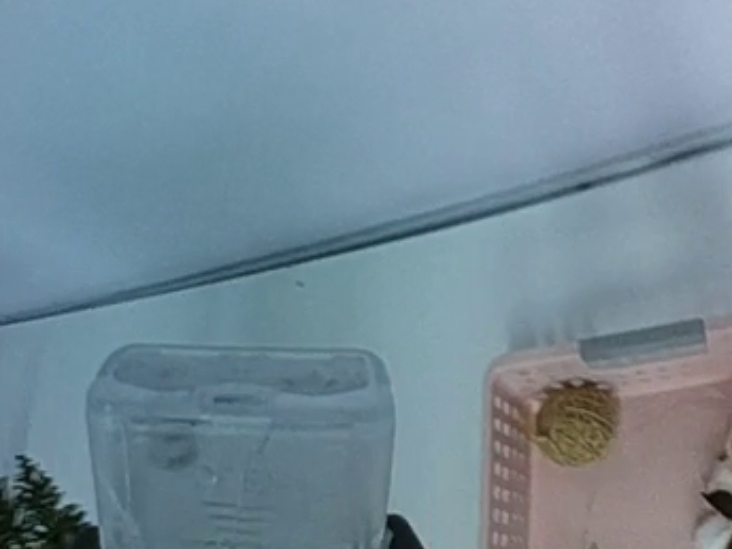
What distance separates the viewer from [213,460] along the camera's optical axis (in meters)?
0.075

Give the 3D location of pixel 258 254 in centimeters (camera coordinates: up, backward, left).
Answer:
(2.0, -73.0, 10.8)

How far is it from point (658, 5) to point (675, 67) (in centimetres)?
6.7

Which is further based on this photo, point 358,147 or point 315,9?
point 358,147

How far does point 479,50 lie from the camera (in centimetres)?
47.7

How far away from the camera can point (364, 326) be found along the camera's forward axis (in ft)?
2.073

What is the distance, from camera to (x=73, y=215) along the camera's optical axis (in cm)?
66.5

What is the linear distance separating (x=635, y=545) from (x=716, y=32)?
1.145 ft

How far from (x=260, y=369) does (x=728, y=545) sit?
1.452 ft

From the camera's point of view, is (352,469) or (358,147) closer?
(352,469)

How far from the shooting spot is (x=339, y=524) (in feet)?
0.256

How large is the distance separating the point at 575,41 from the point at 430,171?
176 mm

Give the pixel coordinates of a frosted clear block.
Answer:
[241, 507]

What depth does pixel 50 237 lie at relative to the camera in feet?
2.307

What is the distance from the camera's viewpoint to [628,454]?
483 mm

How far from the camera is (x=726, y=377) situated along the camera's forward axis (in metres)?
0.467

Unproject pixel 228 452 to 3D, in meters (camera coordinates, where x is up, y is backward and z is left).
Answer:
(-0.019, -0.075, 0.014)

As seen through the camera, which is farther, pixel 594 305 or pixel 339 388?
pixel 594 305
